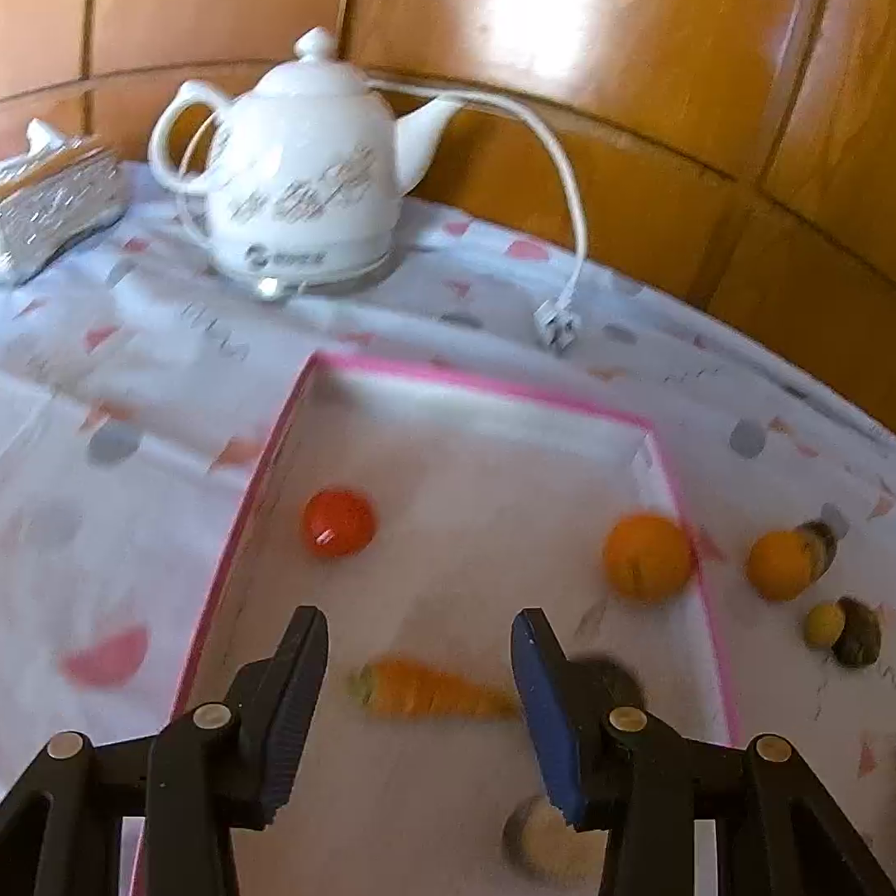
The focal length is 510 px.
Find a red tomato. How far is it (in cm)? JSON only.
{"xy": [337, 521], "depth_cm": 18.6}
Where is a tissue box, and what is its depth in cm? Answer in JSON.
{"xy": [37, 211], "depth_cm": 30.9}
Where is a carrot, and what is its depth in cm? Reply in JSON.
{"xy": [430, 691], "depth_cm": 15.4}
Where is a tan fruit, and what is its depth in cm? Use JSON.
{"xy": [546, 840], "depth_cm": 11.8}
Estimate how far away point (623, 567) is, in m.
0.20
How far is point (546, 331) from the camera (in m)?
0.34
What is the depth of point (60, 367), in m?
0.26
